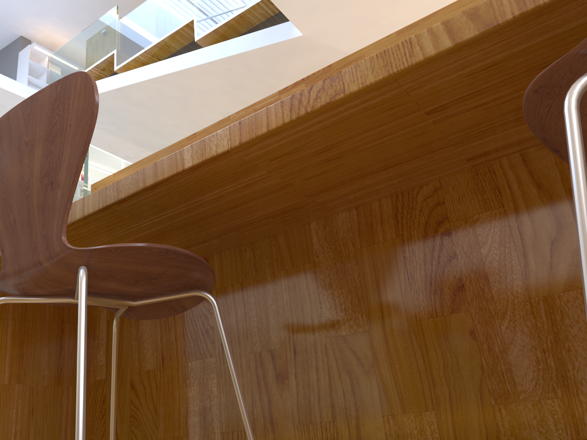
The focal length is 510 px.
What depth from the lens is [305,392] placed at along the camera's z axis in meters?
1.22

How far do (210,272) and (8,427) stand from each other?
0.91 metres

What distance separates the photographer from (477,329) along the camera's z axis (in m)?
1.04

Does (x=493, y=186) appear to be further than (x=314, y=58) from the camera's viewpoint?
No

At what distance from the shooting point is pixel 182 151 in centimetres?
99

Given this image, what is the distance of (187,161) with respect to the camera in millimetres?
971

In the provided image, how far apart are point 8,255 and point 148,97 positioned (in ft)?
21.2

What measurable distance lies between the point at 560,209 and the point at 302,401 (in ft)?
2.35

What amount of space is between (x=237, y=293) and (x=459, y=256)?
0.62 meters

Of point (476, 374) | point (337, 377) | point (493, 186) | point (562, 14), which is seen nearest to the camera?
point (562, 14)

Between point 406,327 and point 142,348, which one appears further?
point 142,348

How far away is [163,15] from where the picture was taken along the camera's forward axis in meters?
6.54

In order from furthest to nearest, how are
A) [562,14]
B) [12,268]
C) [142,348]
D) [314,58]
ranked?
1. [314,58]
2. [142,348]
3. [12,268]
4. [562,14]

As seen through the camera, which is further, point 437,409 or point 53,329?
point 53,329

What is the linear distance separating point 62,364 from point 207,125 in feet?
21.0

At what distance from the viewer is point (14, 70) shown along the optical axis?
9.32m

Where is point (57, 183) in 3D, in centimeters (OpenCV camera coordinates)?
(-39, -6, 84)

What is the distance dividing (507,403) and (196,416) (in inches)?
32.0

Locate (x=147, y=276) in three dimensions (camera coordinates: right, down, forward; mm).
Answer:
(-259, 100, 898)

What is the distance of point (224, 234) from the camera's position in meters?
1.33

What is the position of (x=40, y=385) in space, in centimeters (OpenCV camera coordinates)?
(-76, 50, 153)

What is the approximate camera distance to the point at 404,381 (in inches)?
43.2

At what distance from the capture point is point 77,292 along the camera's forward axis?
2.87 feet
